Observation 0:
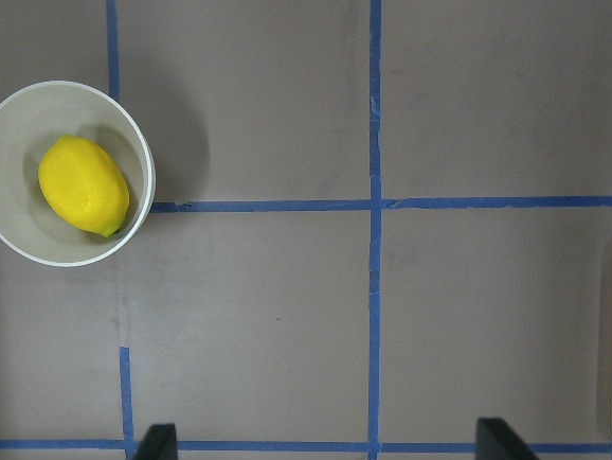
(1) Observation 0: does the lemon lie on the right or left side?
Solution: left
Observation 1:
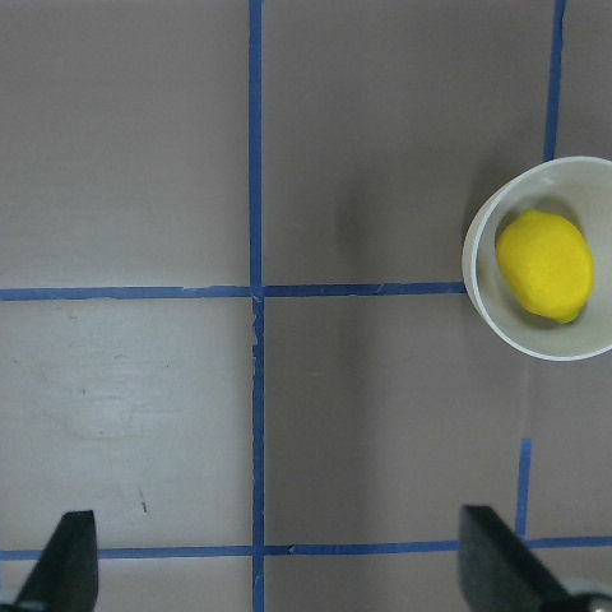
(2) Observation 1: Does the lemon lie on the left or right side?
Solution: right
